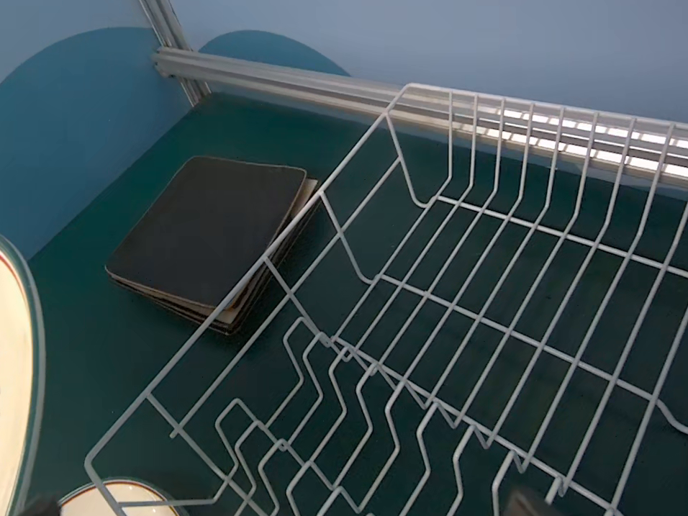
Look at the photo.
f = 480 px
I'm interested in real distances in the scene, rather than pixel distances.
| dist the spot at pixel [530, 335] to the spot at pixel [24, 360] | 0.381 metres. |
| the spot at pixel [251, 303] observed depth | 0.509 metres. |
| nearest to cam (the spot at pixel [606, 247]|the spot at pixel [24, 360]) | The spot at pixel [24, 360]. |
| the spot at pixel [530, 335] depth (from camera) | 0.437 metres. |
